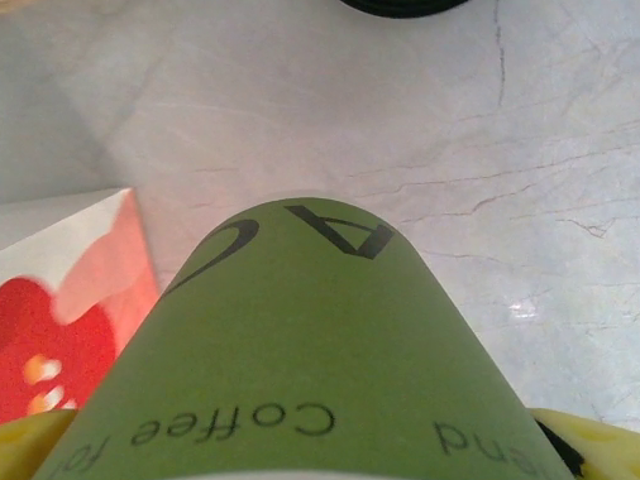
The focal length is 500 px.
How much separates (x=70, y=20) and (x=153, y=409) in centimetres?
22.2

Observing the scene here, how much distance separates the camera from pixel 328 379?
59 millimetres

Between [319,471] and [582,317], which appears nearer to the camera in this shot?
[319,471]

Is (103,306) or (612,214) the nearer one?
(103,306)

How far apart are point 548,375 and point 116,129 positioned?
0.804 ft

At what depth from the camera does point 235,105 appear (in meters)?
0.225

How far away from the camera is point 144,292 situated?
239 millimetres

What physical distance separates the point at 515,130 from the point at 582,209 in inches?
1.87

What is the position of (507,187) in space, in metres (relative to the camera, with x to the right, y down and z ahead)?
(0.084, -0.023, 0.228)

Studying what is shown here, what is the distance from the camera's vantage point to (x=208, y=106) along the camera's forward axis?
227 millimetres

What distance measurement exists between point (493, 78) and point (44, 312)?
0.198 metres

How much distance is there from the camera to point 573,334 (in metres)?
0.246

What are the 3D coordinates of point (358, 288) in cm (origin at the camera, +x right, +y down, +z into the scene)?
(0.6, 0.8, 8.2)

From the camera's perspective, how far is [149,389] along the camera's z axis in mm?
61

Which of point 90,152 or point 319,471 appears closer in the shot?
point 319,471

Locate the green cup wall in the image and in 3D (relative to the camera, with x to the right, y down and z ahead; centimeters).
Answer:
[310,360], at (-0.1, 1.5, 6.3)

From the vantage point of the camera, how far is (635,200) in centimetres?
22.5

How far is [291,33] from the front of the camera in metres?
0.214
